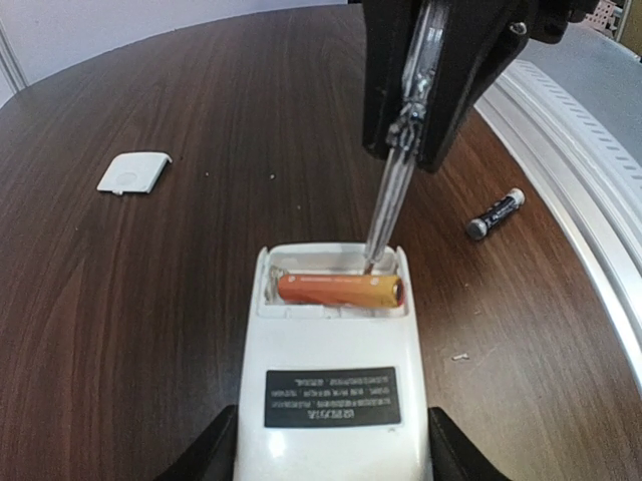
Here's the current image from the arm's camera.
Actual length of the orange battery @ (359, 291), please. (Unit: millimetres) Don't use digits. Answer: Forty millimetres.
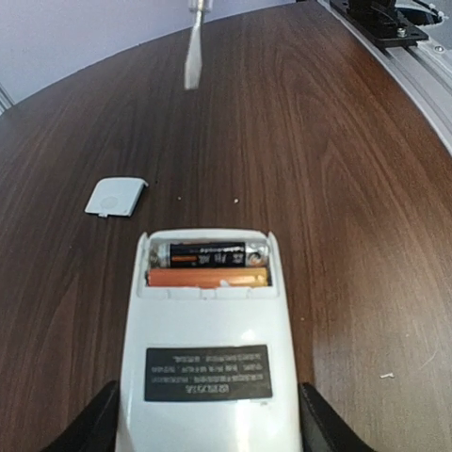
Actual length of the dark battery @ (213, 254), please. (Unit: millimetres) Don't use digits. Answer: Forty-five millimetres.
